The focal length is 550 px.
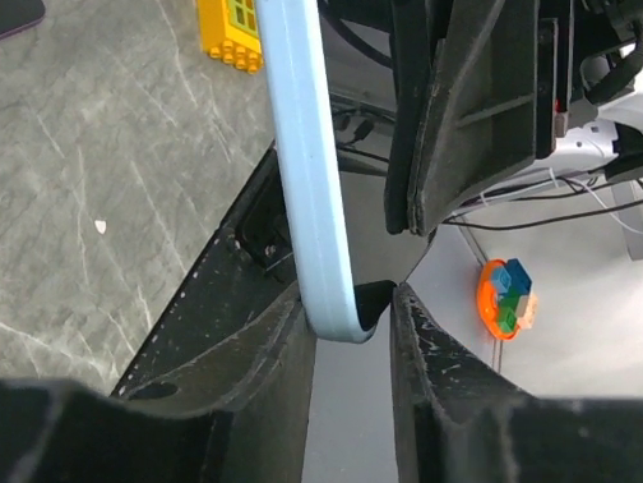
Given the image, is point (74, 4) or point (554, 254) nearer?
point (74, 4)

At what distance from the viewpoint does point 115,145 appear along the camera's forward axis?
16.14 inches

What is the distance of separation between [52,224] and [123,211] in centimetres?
5.2

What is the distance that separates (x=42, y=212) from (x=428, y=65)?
0.932ft

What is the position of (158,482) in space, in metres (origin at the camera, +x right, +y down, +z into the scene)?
(-0.015, 0.022, 0.054)

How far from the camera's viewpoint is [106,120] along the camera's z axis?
40.8 cm

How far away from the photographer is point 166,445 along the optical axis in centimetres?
4.8

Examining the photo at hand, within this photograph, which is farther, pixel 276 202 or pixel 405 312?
pixel 276 202

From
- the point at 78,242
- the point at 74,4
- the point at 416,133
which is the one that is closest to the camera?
the point at 416,133

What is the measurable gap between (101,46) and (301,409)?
1.251 feet

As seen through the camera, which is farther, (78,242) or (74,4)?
(74,4)

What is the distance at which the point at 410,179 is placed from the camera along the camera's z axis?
5.82 inches

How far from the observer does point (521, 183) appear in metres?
0.761

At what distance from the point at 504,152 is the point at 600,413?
167mm

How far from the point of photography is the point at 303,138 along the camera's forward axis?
103 mm

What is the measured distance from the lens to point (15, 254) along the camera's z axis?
33.9 cm

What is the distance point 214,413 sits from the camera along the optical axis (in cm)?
6.5

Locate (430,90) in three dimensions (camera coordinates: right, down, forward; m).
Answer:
(0.032, -0.043, 0.155)

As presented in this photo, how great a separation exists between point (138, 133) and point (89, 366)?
6.83 inches

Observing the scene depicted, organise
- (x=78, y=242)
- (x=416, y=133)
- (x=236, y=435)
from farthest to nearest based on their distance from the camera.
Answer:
(x=78, y=242), (x=416, y=133), (x=236, y=435)

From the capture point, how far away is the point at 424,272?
76.3cm

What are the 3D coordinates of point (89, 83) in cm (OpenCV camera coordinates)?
(-16.3, -11.2, 40.5)

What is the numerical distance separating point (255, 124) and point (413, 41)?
0.391 meters
